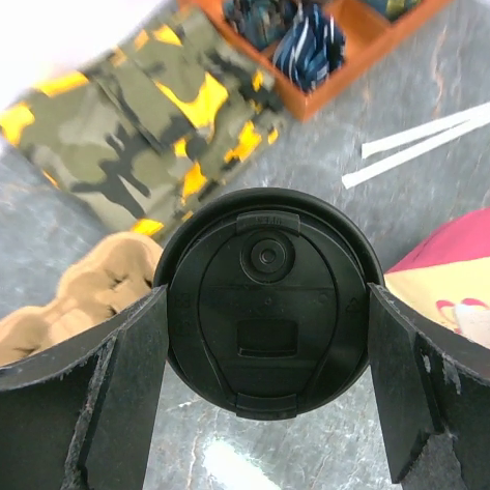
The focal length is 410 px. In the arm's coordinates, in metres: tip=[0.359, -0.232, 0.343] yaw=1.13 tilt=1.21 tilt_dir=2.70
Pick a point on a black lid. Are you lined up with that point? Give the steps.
Black lid: pixel (268, 269)
Spot straight below the gripper: (268, 295)
Gap right in the picture ~ 0.000 m
Gap up in the picture ~ 0.005 m
Picture right, in the arm's axes = (cos(yaw), sin(yaw)) = (cos(1.13), sin(1.13)) = (0.427, 0.904)
Picture up, in the arm's axes = (-sin(yaw), cos(yaw)) = (-0.904, 0.427)
Move = gap right * picture right + gap up * picture up = 0.000 * (0.427, 0.904) + 0.005 * (-0.904, 0.427) = (-0.005, 0.002) m
Goal = tip + move = (0.359, -0.232) + (-0.005, 0.002) = (0.354, -0.230) m
Distance to move = sqrt((-0.005)**2 + 0.002**2) = 0.005 m
Lined up (within 0.02 m)? 0.005 < 0.02, so yes
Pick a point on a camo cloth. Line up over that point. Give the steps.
Camo cloth: pixel (141, 132)
Spot straight below the gripper: (268, 295)
Gap right in the picture ~ -0.156 m
Gap up in the picture ~ 0.260 m
Picture right, in the arm's axes = (cos(yaw), sin(yaw)) = (cos(1.13), sin(1.13)) = (0.427, 0.904)
Picture up, in the arm's axes = (-sin(yaw), cos(yaw)) = (-0.904, 0.427)
Move = gap right * picture right + gap up * picture up = -0.156 * (0.427, 0.904) + 0.260 * (-0.904, 0.427) = (-0.302, -0.030) m
Goal = tip + move = (0.359, -0.232) + (-0.302, -0.030) = (0.057, -0.262) m
Distance to move = sqrt((-0.302)**2 + (-0.030)**2) = 0.303 m
Already lined up (within 0.02 m)? 0.303 >= 0.02, so no
